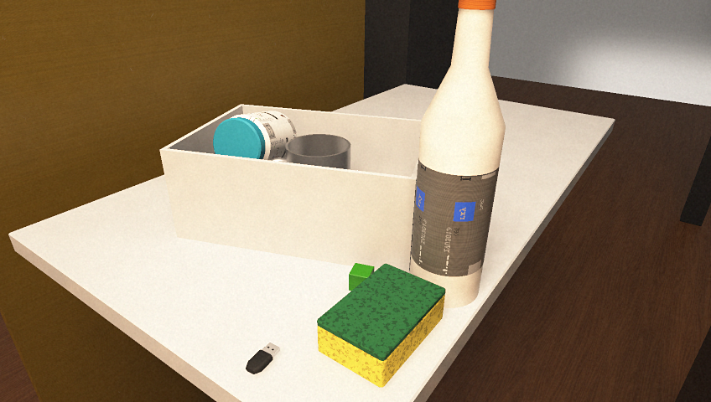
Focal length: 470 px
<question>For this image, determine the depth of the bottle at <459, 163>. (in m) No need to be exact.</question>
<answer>About 0.41 meters.</answer>
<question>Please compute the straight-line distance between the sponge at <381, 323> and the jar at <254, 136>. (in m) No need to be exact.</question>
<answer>approx 0.27 meters</answer>
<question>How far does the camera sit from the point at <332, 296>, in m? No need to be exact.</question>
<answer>0.50 meters.</answer>
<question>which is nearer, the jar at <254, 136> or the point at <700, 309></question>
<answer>The jar at <254, 136> is closest.</answer>
